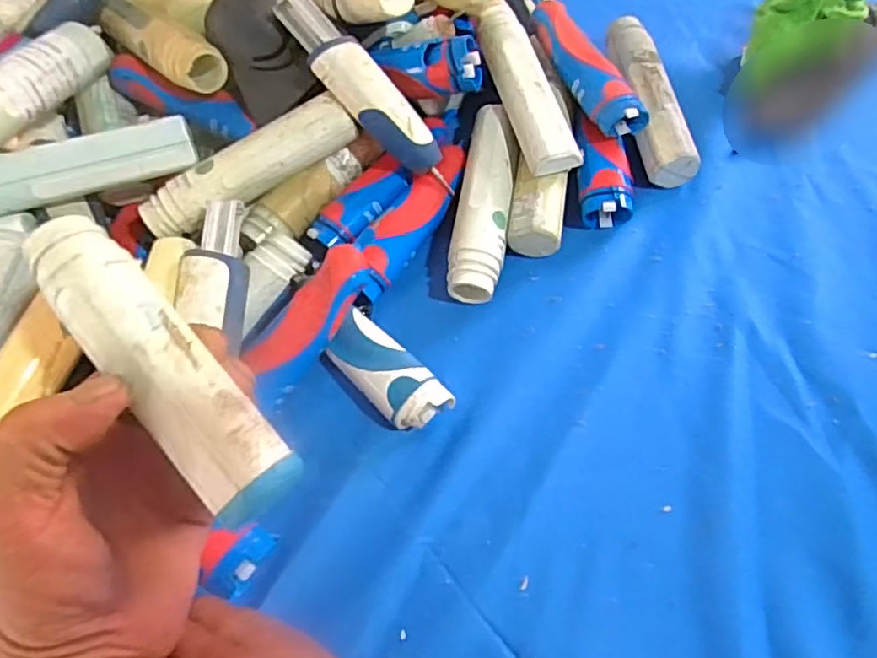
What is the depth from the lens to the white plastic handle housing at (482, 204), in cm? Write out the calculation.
Edges: (502, 107), (463, 304)
Physical size across the view: about 13.2 cm
Apparent size = sqrt((502 - 463)^2 + (304 - 107)^2) = 201 px
Focal length: about 630 px
Depth = focal length * physical size / apparent size = 630 * 13.2 / 201 = 41.4 cm
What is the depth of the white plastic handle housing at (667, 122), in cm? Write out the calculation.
Edges: (623, 15), (679, 186)
Physical size across the view: about 12.9 cm
Apparent size = sqrt((679 - 623)^2 + (186 - 15)^2) = 180 px
Depth = focal length * physical size / apparent size = 630 * 12.9 / 180 = 45.1 cm
